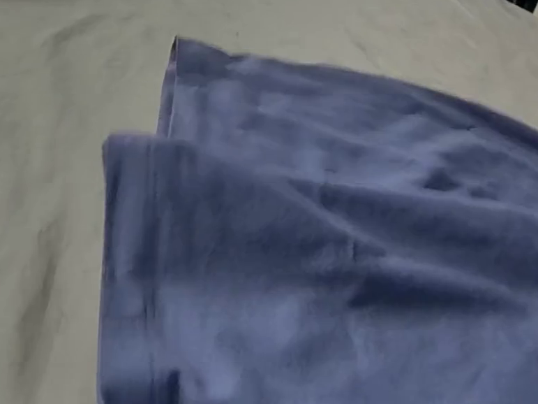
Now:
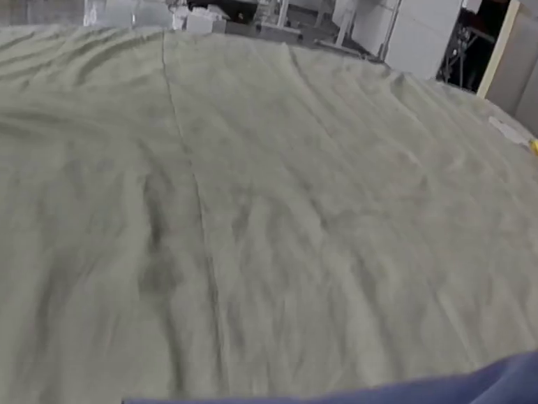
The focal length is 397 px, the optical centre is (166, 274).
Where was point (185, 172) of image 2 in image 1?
[225, 23]
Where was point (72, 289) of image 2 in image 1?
[90, 120]
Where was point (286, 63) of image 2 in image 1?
out of view
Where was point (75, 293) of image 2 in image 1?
[93, 123]
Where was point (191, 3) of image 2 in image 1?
out of view
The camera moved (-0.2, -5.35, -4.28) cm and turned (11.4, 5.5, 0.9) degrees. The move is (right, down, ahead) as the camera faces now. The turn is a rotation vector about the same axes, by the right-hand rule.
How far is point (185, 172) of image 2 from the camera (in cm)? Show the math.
In image 1: (225, 23)
Lens distortion: too large to triangulate
Depth by eye: about 38.1 cm
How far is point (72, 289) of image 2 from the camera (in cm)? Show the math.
In image 1: (90, 120)
Lens distortion: too large to triangulate
Depth by eye: about 26.5 cm
